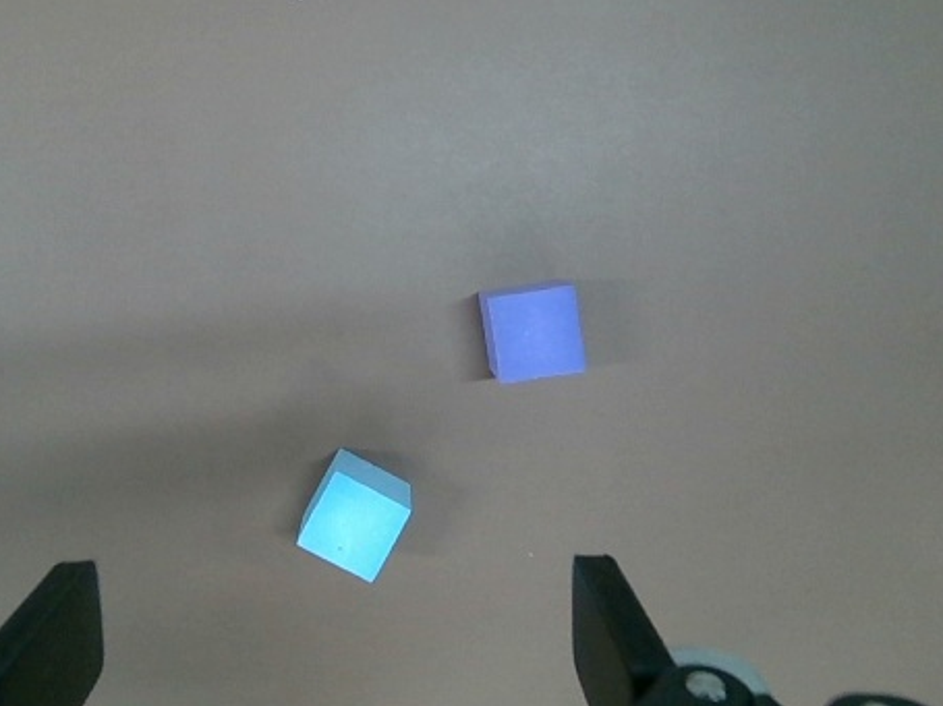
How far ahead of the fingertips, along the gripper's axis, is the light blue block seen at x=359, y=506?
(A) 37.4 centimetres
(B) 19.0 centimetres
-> A
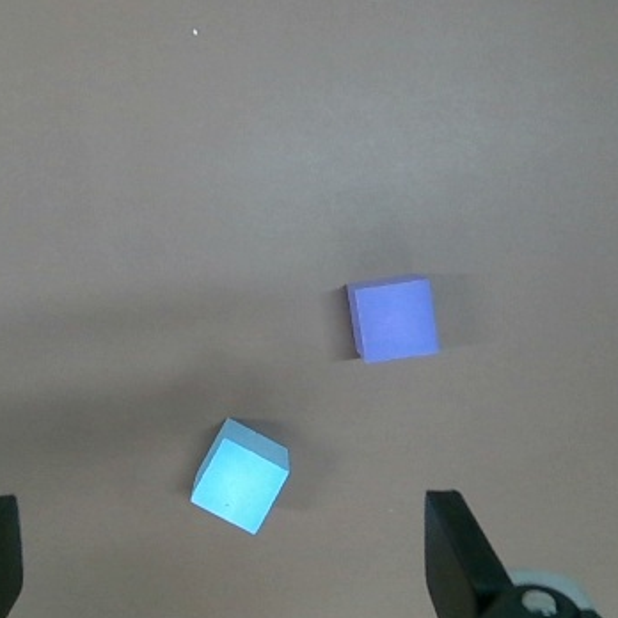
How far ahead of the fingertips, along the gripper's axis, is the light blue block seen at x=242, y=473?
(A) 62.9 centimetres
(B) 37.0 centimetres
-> B
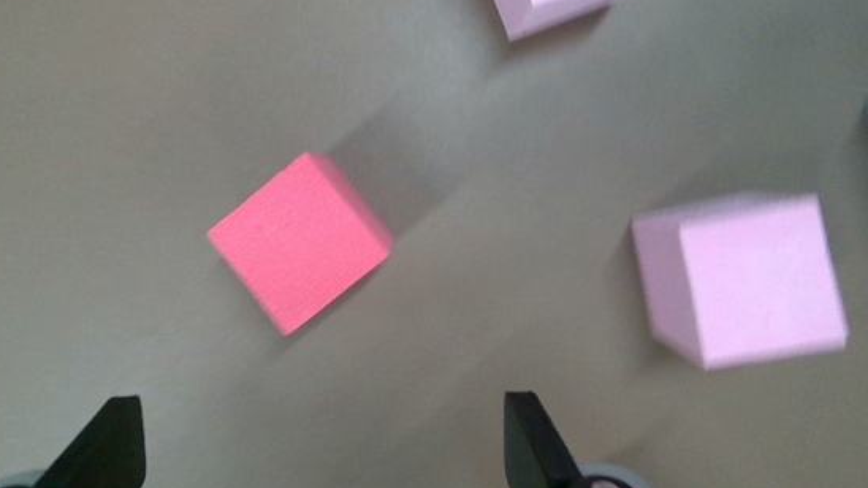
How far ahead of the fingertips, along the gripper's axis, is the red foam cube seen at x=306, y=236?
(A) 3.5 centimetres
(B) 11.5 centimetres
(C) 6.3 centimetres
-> B
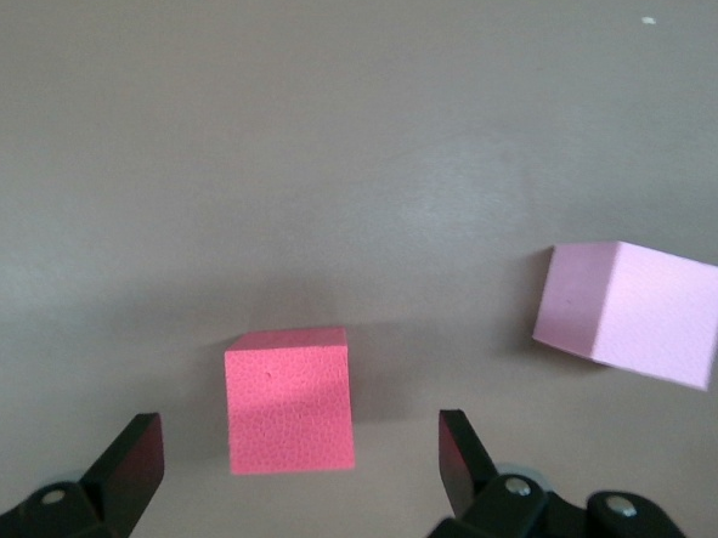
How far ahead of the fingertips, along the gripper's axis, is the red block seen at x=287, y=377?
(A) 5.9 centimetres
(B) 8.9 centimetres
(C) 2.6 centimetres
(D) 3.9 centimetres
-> A
